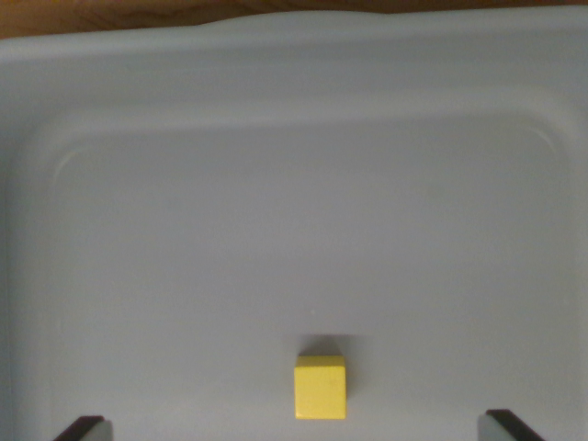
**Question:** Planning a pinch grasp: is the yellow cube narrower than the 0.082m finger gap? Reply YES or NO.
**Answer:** YES.

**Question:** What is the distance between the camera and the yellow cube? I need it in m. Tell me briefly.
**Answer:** 0.465m or so.

